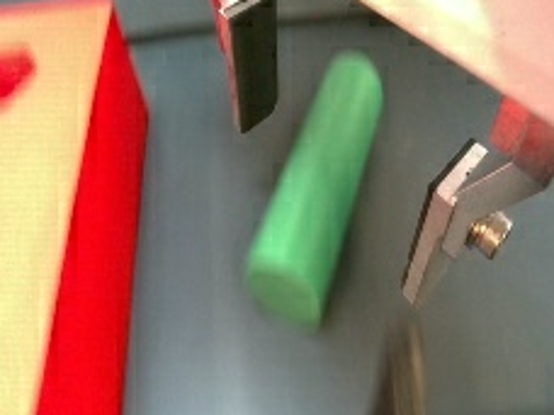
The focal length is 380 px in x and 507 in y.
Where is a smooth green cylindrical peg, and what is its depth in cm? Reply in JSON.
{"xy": [295, 251], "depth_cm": 13.9}
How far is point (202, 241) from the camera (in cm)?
18.0
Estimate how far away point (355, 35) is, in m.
0.251
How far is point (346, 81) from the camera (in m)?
0.181
